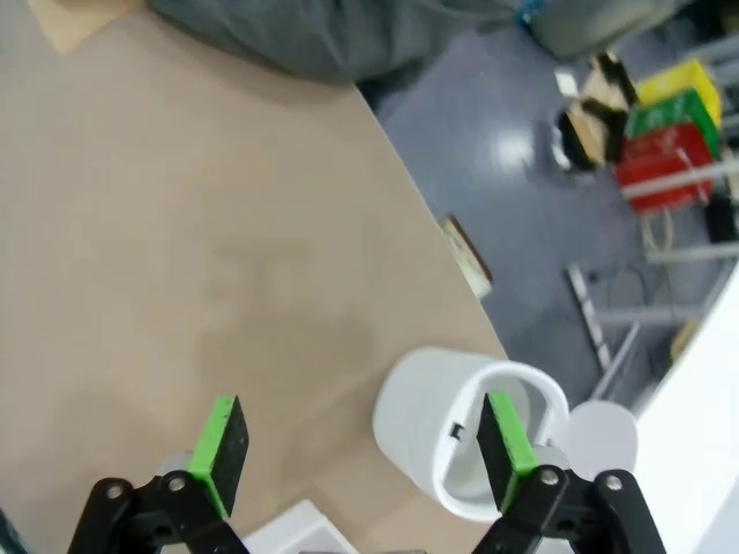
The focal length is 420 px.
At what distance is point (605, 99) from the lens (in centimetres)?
180.0

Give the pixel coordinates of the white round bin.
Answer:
(462, 439)

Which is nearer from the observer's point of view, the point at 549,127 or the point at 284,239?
the point at 284,239

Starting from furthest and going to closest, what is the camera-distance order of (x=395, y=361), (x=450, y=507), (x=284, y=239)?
(x=395, y=361)
(x=284, y=239)
(x=450, y=507)

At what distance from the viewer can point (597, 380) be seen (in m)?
1.74

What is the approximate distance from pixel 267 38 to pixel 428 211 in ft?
0.80

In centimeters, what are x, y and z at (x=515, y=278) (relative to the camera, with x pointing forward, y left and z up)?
(156.7, -56.9, 4.0)

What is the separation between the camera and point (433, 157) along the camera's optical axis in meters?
1.45

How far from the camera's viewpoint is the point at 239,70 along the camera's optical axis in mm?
379

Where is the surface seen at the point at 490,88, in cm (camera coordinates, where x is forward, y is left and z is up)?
(154.9, -49.9, 83.0)

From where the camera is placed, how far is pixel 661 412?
0.59m

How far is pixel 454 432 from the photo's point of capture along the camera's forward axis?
0.30 metres

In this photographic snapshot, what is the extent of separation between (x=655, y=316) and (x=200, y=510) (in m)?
1.74

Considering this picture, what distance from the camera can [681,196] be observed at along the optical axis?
1.57 metres

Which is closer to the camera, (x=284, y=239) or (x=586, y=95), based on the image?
(x=284, y=239)

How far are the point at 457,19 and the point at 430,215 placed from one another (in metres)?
0.21

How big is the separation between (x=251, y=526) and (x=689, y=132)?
2266mm

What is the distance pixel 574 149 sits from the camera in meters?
1.55
